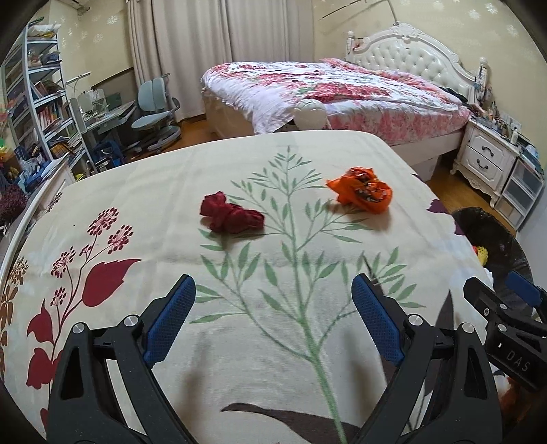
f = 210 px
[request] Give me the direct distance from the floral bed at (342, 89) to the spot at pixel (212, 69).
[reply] 142.7 cm.
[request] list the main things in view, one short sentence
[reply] There's a table with a leaf-patterned cover, a dark red crinkly item, an orange crinkly item, a bed, a desk chair, shelves, a white nightstand and blue-tipped gripper fingers.
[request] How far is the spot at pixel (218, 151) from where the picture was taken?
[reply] 31.1 cm.
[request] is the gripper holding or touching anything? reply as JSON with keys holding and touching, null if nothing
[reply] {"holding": null, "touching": null}
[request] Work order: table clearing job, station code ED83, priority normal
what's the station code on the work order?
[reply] The station code is ED83.
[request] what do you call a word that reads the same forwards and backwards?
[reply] It's called a palindrome.
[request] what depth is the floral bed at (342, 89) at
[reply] 61.1 cm.
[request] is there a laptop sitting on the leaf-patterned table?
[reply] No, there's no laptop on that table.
